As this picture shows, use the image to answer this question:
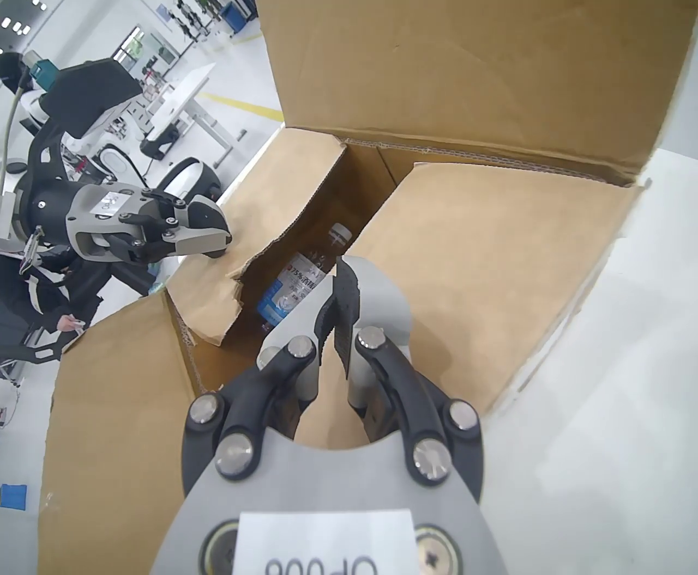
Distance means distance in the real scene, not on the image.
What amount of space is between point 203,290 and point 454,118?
0.245 meters

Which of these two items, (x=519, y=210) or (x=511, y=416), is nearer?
(x=519, y=210)

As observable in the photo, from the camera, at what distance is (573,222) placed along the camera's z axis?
0.338 feet

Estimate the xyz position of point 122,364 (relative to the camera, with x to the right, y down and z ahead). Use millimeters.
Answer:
(-190, 75, 218)

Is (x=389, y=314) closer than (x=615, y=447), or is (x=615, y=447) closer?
(x=389, y=314)

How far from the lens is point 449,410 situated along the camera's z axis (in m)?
0.068

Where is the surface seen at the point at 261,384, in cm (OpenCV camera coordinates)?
(-2.2, 3.0, 7.2)

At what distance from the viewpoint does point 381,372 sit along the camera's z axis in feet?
0.252

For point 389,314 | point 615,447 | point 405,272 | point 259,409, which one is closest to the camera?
point 259,409

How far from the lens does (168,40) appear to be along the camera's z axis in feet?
15.146

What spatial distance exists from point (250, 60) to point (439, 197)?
4436 mm

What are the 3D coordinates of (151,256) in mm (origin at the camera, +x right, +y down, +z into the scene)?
(-153, -17, 206)

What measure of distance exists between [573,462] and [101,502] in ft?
1.043

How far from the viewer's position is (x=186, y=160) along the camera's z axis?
200.7 cm

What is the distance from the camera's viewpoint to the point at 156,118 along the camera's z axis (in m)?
1.857

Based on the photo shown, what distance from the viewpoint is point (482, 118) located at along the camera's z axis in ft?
0.421

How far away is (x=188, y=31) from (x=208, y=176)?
16.584 feet

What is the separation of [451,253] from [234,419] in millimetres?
117

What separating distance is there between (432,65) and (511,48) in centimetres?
4.2

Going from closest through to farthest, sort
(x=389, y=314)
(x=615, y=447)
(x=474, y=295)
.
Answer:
(x=389, y=314)
(x=474, y=295)
(x=615, y=447)

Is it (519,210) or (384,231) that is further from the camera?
(384,231)

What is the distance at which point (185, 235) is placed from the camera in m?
0.220

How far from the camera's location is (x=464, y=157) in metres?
0.147
